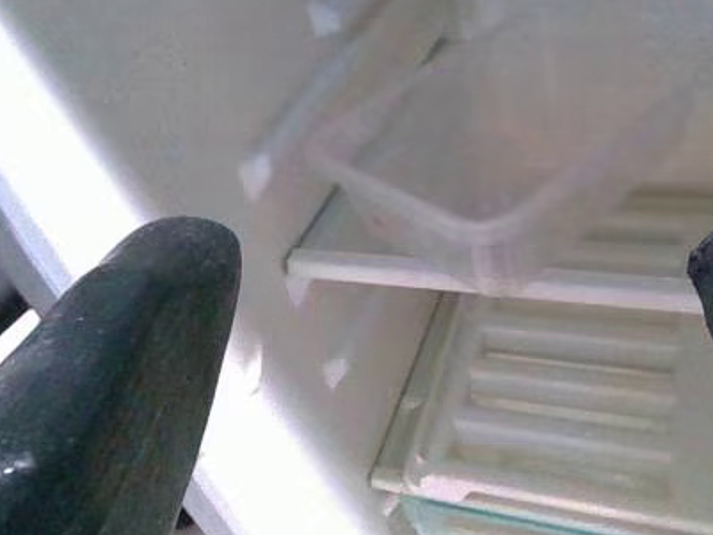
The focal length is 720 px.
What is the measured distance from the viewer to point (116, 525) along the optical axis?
69 mm

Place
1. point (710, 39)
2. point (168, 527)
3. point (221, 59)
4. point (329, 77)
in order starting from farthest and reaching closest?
point (710, 39) → point (329, 77) → point (221, 59) → point (168, 527)

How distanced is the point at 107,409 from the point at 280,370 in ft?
0.894

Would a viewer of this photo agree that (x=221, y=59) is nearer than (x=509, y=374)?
Yes

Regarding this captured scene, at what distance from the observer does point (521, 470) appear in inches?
15.90

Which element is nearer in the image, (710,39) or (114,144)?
(114,144)

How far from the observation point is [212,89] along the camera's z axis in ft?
0.894

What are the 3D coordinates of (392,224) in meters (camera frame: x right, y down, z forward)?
(0.015, -0.018, 0.307)

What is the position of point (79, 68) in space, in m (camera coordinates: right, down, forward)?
(-0.082, -0.059, 0.216)

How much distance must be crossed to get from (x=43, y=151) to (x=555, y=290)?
0.190 metres

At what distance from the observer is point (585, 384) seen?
0.428 meters

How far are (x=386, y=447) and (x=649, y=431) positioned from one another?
0.154 metres

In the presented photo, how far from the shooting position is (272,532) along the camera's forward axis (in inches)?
13.86

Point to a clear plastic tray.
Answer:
(504, 164)

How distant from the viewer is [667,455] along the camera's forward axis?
0.381 m

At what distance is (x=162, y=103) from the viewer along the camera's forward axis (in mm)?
248

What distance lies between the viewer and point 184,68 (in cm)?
25.6

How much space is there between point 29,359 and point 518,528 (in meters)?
0.403
